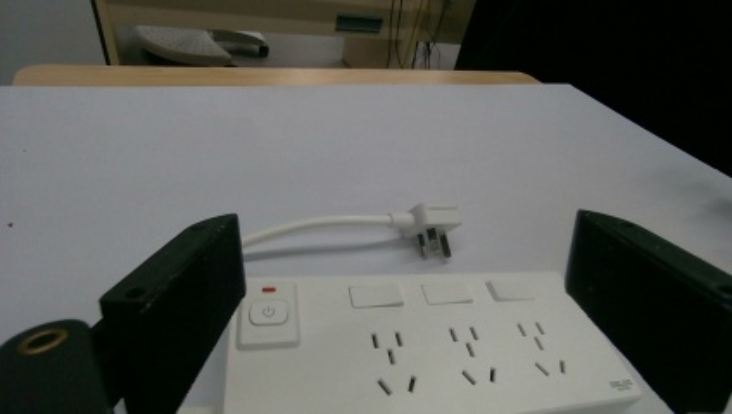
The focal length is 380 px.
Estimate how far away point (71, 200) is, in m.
0.247
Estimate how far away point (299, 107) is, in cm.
40.7
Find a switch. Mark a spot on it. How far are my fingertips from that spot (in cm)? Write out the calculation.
Where the fingertips would meet: pixel (398, 232), depth ≈ 11.4 cm
Switch: pixel (268, 313), depth ≈ 18.5 cm
Forward = object depth − fingertip depth = 18.5 − 11.4 = 7.1 cm
Right of the fingertips ≈ -5.8 cm
Down from the fingertips ≈ 4.5 cm
Total distance = √(forward² + right² + down²) = √(7.1² + (-5.8)² + 4.5²) = 10.2 cm
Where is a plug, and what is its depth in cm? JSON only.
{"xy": [432, 226], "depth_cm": 26.3}
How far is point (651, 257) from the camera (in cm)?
7.3
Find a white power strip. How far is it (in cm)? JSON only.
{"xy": [423, 344], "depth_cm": 19.3}
